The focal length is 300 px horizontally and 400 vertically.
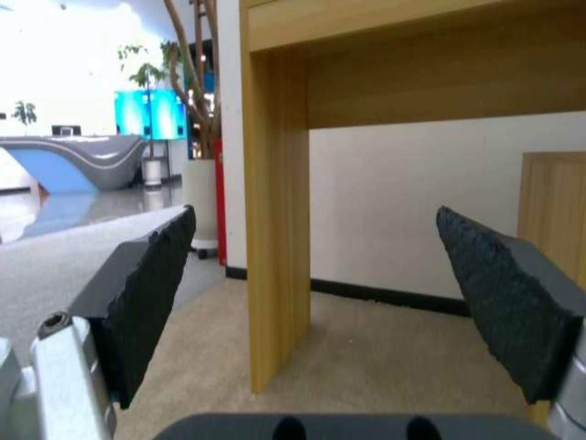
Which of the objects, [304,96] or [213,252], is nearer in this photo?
[304,96]

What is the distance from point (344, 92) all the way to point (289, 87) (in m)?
0.179

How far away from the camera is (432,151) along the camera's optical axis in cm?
112.8

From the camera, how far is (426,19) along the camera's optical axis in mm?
551

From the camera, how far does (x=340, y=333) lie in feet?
3.416

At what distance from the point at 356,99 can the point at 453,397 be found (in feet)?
2.223

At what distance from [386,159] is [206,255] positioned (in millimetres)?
1193

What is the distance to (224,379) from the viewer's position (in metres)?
0.851

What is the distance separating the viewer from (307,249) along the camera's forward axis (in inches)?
42.16

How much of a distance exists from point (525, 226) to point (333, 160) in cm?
70.9

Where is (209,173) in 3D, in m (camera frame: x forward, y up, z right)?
(1.764, 0.218, -0.508)

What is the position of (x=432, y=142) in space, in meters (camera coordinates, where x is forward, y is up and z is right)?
(1.126, 0.227, 0.527)

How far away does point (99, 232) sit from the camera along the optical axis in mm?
2674

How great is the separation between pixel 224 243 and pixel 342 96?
101.7cm

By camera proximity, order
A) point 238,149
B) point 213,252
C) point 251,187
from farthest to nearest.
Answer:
point 213,252 → point 238,149 → point 251,187

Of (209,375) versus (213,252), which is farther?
(213,252)

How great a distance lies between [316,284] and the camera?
1359 mm

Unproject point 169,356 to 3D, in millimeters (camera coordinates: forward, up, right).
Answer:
(957, -327, -405)

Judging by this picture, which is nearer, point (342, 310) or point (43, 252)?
point (342, 310)

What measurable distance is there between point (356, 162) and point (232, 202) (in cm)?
64.2

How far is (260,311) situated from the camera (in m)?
0.776

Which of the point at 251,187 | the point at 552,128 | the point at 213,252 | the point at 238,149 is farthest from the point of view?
the point at 213,252

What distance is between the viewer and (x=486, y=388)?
78.1 centimetres
